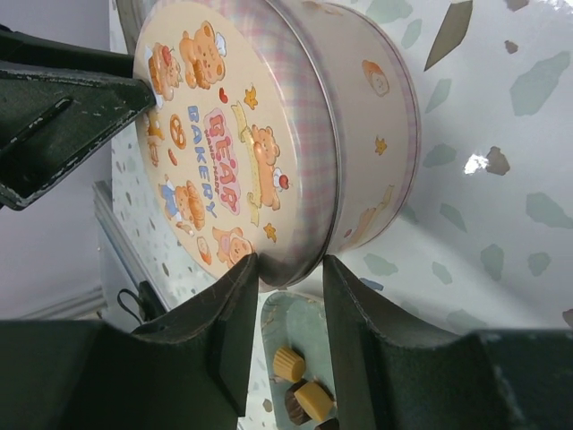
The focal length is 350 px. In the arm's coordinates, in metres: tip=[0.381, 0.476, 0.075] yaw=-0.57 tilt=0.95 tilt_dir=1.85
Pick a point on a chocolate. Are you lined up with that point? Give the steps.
Chocolate: pixel (299, 417)
Going straight down, the gripper lands at: (290, 262)
Offset right in the image ≈ -0.044 m (measured parallel to the ground, though from here the point appears right of the landing spot)
Offset up in the image ≈ -0.155 m
Image right, in the arm's axes = (cos(yaw), sin(yaw)) = (cos(-0.57), sin(-0.57)) = (0.842, -0.540)
Image up, in the arm's axes = (-sin(yaw), cos(yaw)) = (0.540, 0.842)
Move = offset right · image right + offset up · image up = -0.044 · (0.842, -0.540) + (-0.155) · (0.540, 0.842) = (-0.121, -0.107) m
New position = tip + move = (0.381, 0.476) + (-0.121, -0.107) = (0.260, 0.369) m
Length of the move = √((-0.121)² + (-0.107)²) = 0.162 m
Lined up (within 0.02 m)? 0.162 ≥ 0.02, so no
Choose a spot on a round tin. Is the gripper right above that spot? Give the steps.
Round tin: pixel (279, 145)
Going straight down, the gripper lands at: (290, 262)
Offset right in the image ≈ 0.012 m (measured parallel to the ground, though from here the point appears left of the landing spot)
Offset up in the image ≈ 0.050 m
Image right, in the arm's axes = (cos(yaw), sin(yaw)) = (cos(-0.57), sin(-0.57)) = (0.842, -0.540)
Image up, in the arm's axes = (-sin(yaw), cos(yaw)) = (0.540, 0.842)
Move = offset right · image right + offset up · image up = 0.012 · (0.842, -0.540) + 0.050 · (0.540, 0.842) = (0.037, 0.036) m
New position = tip + move = (0.381, 0.476) + (0.037, 0.036) = (0.418, 0.512) m
Length of the move = √(0.037² + 0.036²) = 0.052 m
Lined up (within 0.02 m)? 0.052 ≥ 0.02, so no
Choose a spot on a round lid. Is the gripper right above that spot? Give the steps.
Round lid: pixel (235, 138)
Going straight down, the gripper lands at: (290, 262)
Offset right in the image ≈ -0.012 m
Offset up in the image ≈ 0.052 m
Image right, in the arm's axes = (cos(yaw), sin(yaw)) = (cos(-0.57), sin(-0.57)) = (0.842, -0.540)
Image up, in the arm's axes = (-sin(yaw), cos(yaw)) = (0.540, 0.842)
Move = offset right · image right + offset up · image up = -0.012 · (0.842, -0.540) + 0.052 · (0.540, 0.842) = (0.018, 0.050) m
New position = tip + move = (0.381, 0.476) + (0.018, 0.050) = (0.399, 0.526) m
Length of the move = √(0.018² + 0.050²) = 0.053 m
Lined up (within 0.02 m)? 0.053 ≥ 0.02, so no
